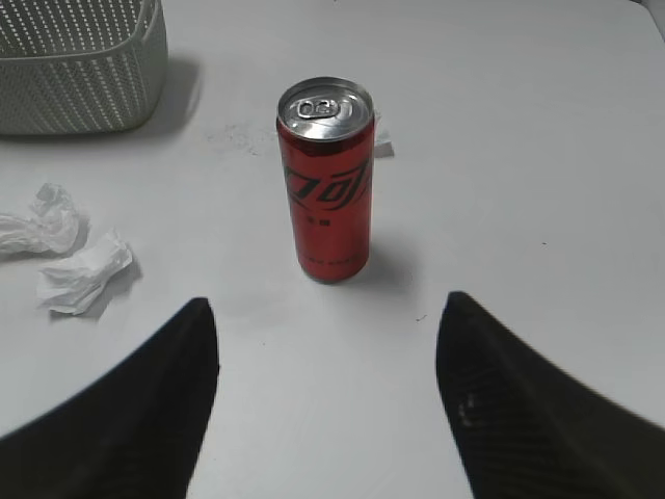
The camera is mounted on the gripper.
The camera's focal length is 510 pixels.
(1) Please work out how wide the cola at (324, 180) is. (Unit: inches) Round it.
Solution: 2
(2) Quick one: depth of the cola at (324, 180)? (Unit: inches) Round it.
Solution: 11
